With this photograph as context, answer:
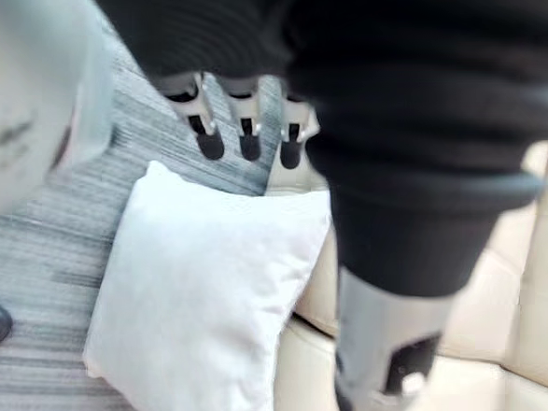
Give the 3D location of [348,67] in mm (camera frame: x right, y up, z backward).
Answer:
(13, 24, -49)

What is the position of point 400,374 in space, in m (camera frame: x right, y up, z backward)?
(0.035, -0.046, -0.074)

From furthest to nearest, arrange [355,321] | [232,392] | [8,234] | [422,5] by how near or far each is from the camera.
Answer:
1. [8,234]
2. [232,392]
3. [355,321]
4. [422,5]

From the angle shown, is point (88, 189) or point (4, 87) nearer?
point (4, 87)

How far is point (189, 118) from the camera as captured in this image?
0.481 ft

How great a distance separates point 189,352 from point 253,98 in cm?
32.2

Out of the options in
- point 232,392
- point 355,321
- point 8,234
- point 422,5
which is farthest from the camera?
point 8,234

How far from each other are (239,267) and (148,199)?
28.0cm

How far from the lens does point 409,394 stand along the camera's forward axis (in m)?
0.079

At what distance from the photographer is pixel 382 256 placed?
0.196ft

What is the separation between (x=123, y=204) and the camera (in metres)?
0.534

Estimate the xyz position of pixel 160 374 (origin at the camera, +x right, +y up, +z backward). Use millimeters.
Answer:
(-146, -217, -368)

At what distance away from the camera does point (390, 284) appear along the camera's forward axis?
61mm

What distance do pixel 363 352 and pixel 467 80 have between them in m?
0.068

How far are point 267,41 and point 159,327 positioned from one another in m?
0.414

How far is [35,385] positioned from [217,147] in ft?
1.926

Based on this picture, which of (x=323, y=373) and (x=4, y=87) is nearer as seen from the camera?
(x=4, y=87)

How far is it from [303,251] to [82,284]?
423 mm

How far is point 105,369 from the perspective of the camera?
46.3 cm

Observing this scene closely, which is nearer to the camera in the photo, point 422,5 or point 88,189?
point 422,5

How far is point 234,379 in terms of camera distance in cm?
30.9

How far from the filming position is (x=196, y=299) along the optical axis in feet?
1.196

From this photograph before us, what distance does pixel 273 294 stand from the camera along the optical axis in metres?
0.317
